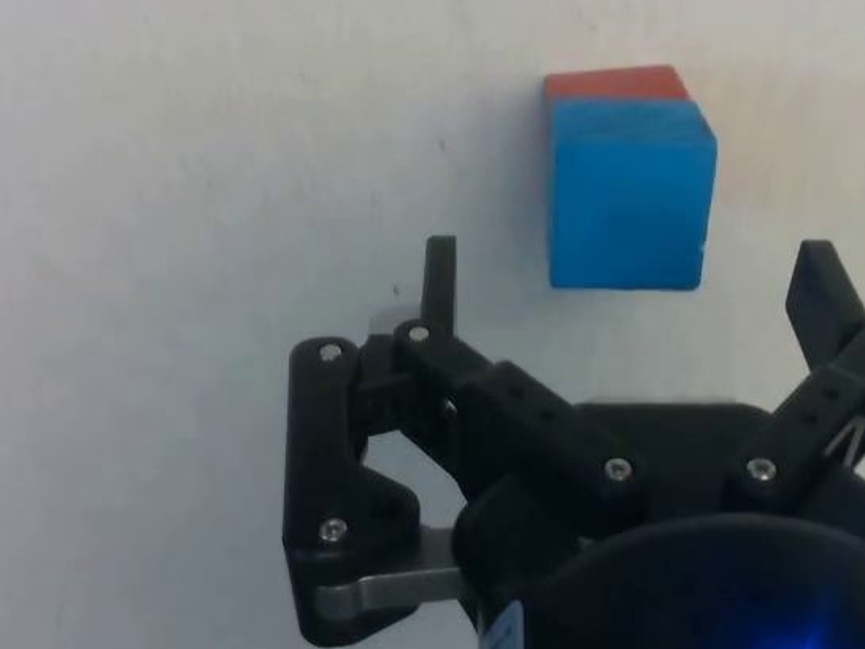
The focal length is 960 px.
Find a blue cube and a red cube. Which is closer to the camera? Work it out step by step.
Blue cube: at (629, 194), depth ~ 29.3 cm
Red cube: at (616, 83), depth ~ 35.6 cm
Depths: 29.3 < 35.6
Answer: blue cube
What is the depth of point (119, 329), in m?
0.435
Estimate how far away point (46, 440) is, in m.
0.466
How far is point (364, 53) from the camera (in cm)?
37.2
